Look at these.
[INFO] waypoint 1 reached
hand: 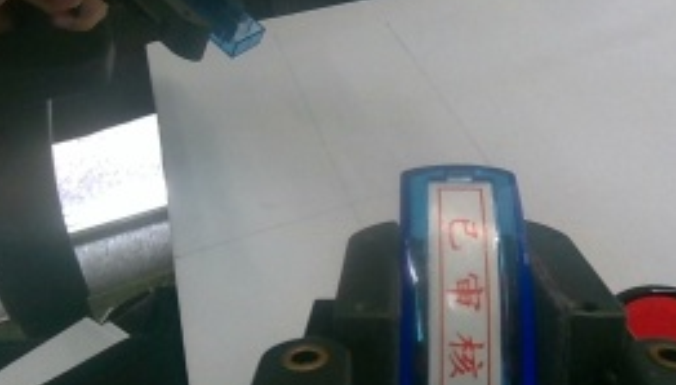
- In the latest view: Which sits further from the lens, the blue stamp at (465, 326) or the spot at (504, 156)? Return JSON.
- {"result": "spot at (504, 156)"}
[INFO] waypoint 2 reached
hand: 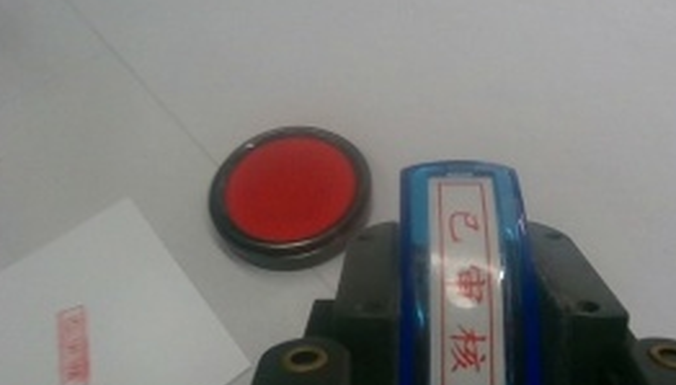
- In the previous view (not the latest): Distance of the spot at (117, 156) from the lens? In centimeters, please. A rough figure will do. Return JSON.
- {"result_cm": 157}
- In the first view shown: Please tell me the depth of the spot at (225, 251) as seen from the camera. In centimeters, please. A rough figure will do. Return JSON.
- {"result_cm": 33}
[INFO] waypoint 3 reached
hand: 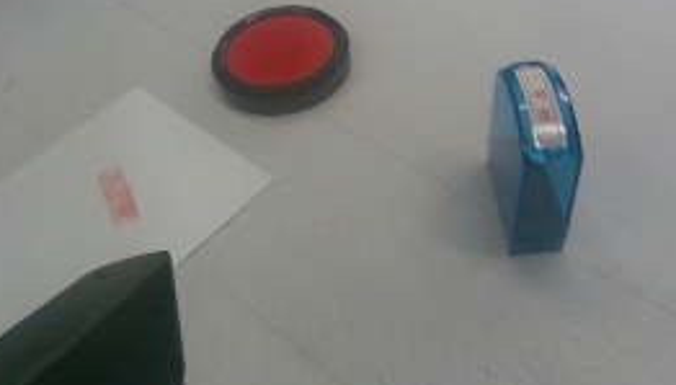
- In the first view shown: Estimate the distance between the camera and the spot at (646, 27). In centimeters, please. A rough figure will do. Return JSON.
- {"result_cm": 44}
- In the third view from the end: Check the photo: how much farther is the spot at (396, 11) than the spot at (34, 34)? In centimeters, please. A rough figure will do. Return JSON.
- {"result_cm": 12}
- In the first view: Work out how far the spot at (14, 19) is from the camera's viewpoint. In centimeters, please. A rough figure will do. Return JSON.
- {"result_cm": 37}
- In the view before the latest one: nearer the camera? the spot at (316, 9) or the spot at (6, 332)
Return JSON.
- {"result": "spot at (6, 332)"}
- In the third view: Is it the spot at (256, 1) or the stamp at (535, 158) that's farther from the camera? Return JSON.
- {"result": "spot at (256, 1)"}
